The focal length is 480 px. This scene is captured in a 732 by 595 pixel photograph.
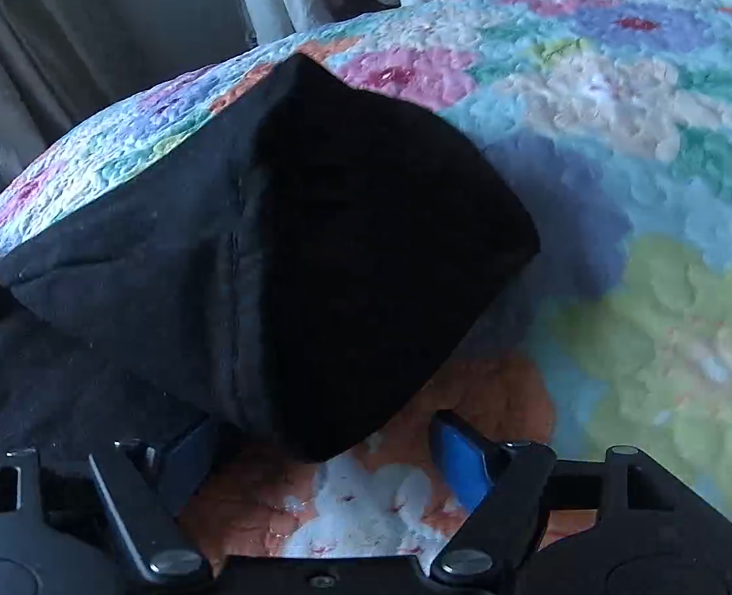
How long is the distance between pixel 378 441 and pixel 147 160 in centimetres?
42.0

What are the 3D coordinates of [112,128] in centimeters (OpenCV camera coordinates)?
(-36.4, -25.1, 62.5)

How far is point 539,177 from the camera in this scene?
0.24 meters

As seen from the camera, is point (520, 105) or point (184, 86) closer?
point (520, 105)

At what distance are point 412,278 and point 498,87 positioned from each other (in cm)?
24.7

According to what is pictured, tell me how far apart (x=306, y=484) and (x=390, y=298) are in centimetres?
7.3

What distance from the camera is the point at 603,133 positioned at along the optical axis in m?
0.25

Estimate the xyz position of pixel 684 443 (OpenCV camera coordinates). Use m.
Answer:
(0.102, 0.044, 0.129)

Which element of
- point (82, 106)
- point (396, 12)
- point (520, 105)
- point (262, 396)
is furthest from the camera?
point (82, 106)

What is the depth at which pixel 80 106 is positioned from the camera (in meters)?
0.98

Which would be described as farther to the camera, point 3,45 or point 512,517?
point 3,45

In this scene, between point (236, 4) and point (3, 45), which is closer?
point (3, 45)

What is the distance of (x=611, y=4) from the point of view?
404mm

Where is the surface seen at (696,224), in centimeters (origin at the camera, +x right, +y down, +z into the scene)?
(15.0, -3.4, 18.6)

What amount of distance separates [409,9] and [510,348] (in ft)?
1.76

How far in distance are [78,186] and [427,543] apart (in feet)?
1.77

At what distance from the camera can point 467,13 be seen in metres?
0.47

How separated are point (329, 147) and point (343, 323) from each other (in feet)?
0.20

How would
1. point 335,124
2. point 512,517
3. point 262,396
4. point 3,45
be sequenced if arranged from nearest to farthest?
point 512,517 < point 262,396 < point 335,124 < point 3,45

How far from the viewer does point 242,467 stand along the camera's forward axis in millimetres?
173

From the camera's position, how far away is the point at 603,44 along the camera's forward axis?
337 millimetres

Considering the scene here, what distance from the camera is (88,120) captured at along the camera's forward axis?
29.79 inches

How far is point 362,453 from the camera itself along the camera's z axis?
6.46 inches
